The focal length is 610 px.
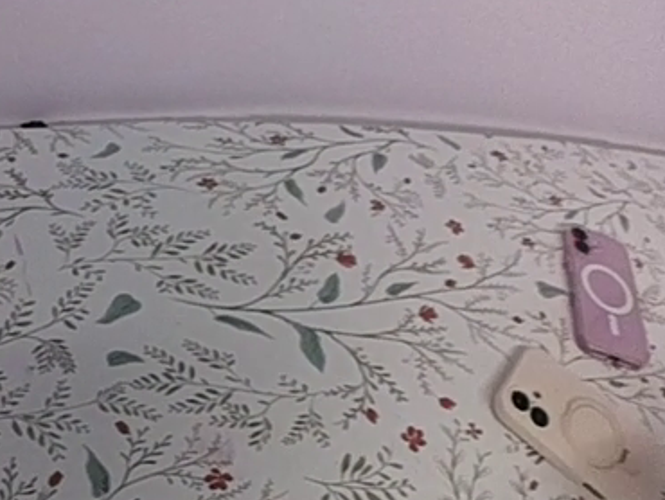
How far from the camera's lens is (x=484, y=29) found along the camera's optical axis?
23.24 inches

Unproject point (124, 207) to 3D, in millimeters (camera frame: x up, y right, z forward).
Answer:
(34, -157, 448)

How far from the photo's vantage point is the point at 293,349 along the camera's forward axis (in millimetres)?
398

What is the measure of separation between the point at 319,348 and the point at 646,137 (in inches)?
24.93

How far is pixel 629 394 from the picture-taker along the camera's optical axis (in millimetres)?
452

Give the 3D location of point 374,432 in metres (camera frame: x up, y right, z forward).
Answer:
(-0.113, 0.028, 0.371)

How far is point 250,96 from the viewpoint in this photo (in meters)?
0.574

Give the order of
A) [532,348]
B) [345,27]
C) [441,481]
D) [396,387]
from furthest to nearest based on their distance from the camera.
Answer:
[345,27], [532,348], [396,387], [441,481]

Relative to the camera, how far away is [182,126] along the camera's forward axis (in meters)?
0.531

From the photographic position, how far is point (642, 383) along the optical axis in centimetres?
46.3

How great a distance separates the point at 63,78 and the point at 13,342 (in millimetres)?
262

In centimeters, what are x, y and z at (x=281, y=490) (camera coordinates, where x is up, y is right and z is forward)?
(-13.6, -2.7, 33.0)

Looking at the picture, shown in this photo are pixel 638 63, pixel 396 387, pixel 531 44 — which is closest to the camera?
pixel 396 387

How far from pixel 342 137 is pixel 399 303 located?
194 millimetres

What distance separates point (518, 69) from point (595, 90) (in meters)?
0.129

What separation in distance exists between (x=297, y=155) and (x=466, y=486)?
1.026ft

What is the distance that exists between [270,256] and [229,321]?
6.9 cm

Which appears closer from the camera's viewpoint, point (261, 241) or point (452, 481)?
point (452, 481)

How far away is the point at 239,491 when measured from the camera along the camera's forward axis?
1.057 feet

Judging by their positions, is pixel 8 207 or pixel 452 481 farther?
pixel 8 207

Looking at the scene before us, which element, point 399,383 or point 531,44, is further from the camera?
point 531,44

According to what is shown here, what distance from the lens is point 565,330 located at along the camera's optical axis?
0.479 metres

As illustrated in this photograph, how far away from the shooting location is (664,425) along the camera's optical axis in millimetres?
440
